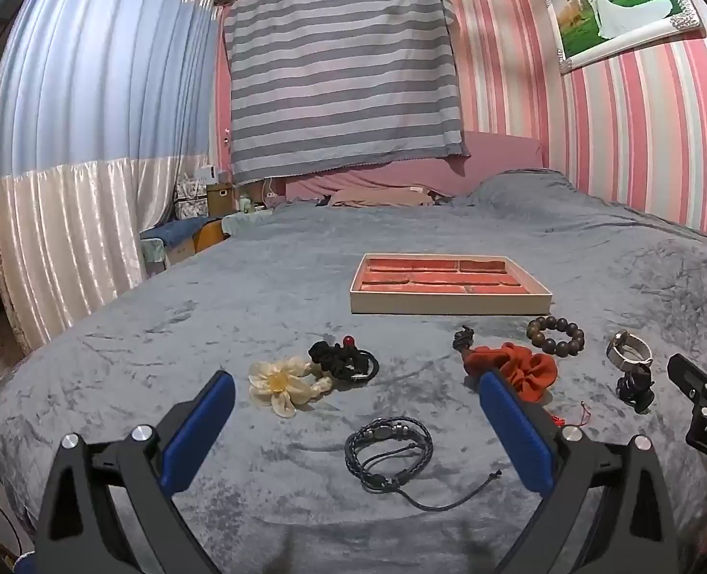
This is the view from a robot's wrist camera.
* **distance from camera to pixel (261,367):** 28 cm.
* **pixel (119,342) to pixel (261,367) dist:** 30 cm.
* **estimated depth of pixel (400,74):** 171 cm.
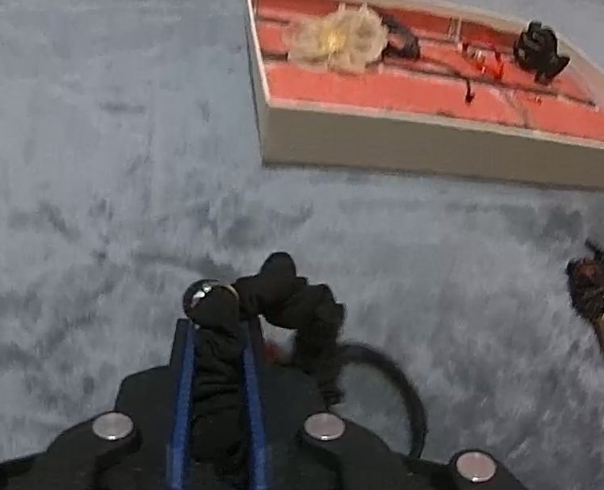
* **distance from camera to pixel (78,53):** 31 cm.
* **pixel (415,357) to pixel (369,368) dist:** 2 cm.
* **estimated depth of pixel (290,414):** 9 cm.
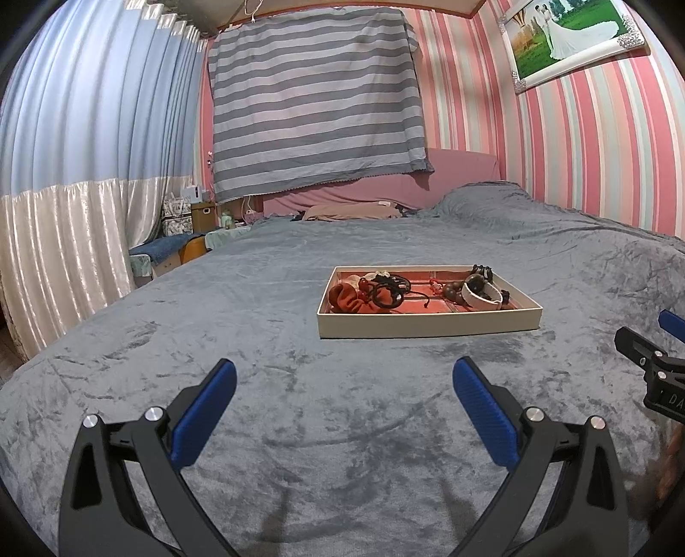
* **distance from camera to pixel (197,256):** 181 cm.
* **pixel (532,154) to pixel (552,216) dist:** 106 cm.
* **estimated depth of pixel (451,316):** 32 cm.
